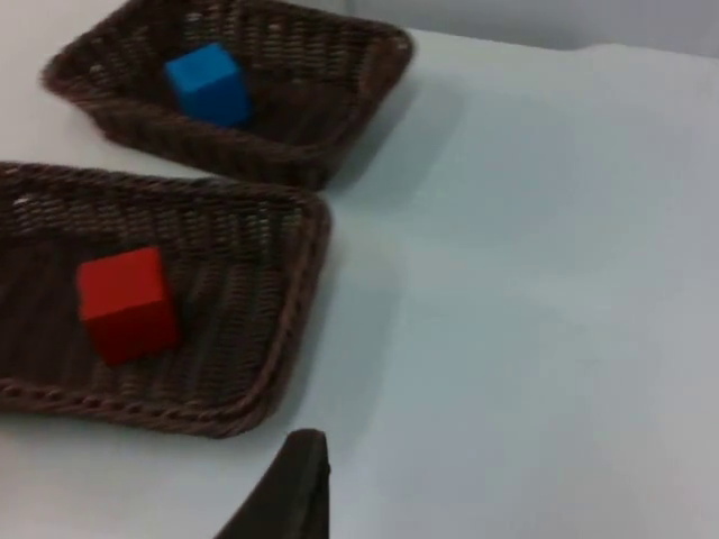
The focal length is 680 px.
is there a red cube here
Yes.
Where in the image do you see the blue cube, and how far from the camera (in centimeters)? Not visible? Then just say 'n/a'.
column 208, row 82, 57 cm
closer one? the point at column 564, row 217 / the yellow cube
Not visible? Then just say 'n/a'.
n/a
